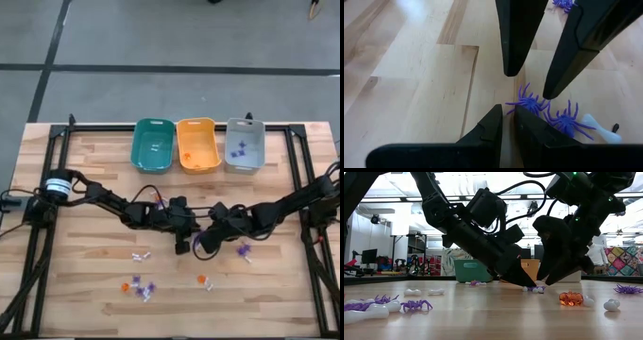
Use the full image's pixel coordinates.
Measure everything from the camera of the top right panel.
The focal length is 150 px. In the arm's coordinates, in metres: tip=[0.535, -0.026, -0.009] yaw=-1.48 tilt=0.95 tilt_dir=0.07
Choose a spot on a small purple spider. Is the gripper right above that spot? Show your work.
Small purple spider: pixel (531, 102)
Where the gripper would land: (508, 113)
Gap right in the image ≈ 0.018 m
Gap up in the image ≈ 0.006 m
Image right, in the arm's axes = (cos(yaw), sin(yaw)) = (cos(-1.48), sin(-1.48)) = (0.091, -0.996)
Image up, in the arm's axes = (-sin(yaw), cos(yaw)) = (0.996, 0.091)
Move = gap right × image right + gap up × image up = 0.018 × (0.091, -0.996) + 0.006 × (0.996, 0.091) = (0.008, -0.017) m
Target = tip + move = (0.535, -0.026) + (0.008, -0.017) = (0.543, -0.043) m
Length of the move = √(0.008² + (-0.017)²) = 0.019 m
Lined up (within 0.02 m)? 0.019 < 0.02, so yes
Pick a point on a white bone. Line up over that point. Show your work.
White bone: pixel (601, 130)
Where the gripper would land: (508, 113)
Gap right in the image ≈ 0.062 m
Gap up in the image ≈ -0.015 m
Image right, in the arm's axes = (cos(yaw), sin(yaw)) = (cos(-1.48), sin(-1.48)) = (0.091, -0.996)
Image up, in the arm's axes = (-sin(yaw), cos(yaw)) = (0.996, 0.091)
Move = gap right × image right + gap up × image up = 0.062 × (0.091, -0.996) + (-0.015) × (0.996, 0.091) = (-0.009, -0.063) m
Target = tip + move = (0.535, -0.026) + (-0.009, -0.063) = (0.526, -0.089) m
Length of the move = √((-0.009)² + (-0.063)²) = 0.064 m
Lined up already (within 0.02 m)? 0.064 ≥ 0.02, so no
